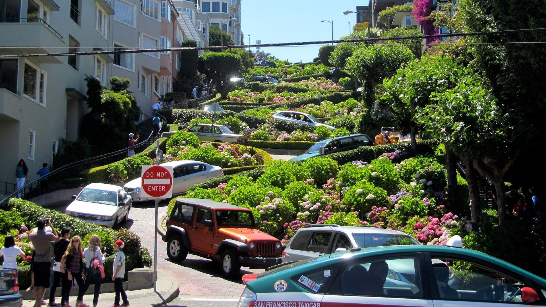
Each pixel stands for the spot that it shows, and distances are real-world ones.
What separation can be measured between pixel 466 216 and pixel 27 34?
17.7m

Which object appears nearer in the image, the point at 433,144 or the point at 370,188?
the point at 370,188

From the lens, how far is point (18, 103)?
2225 centimetres

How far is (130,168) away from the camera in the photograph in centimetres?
2488

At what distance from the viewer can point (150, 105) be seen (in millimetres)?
44375

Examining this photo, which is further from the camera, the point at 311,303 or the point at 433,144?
the point at 433,144

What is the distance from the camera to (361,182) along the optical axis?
1802 cm

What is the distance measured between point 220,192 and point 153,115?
71.7 ft

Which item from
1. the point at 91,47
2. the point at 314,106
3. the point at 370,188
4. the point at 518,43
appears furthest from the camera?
the point at 314,106

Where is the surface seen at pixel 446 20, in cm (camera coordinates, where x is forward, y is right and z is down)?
(1961, 598, -461)

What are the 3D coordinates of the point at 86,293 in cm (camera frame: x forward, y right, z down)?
(1084, -357, 268)

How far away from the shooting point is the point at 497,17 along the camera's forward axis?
13.5 metres

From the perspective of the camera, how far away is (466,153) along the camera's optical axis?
13227 mm

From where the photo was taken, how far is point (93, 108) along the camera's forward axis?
29.4 m

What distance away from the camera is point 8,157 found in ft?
73.7

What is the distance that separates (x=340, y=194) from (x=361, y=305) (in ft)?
45.1

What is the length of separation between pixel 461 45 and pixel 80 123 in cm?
2071

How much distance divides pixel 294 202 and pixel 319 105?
32.3 m

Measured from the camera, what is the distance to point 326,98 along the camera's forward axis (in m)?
53.2

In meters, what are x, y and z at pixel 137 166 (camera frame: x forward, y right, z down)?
(25.00, -5.97, 0.57)

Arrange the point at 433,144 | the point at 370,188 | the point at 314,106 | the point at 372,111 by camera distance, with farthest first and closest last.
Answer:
the point at 314,106
the point at 372,111
the point at 433,144
the point at 370,188

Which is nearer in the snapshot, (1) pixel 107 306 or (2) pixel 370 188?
(1) pixel 107 306

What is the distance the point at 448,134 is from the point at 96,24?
24.2 meters
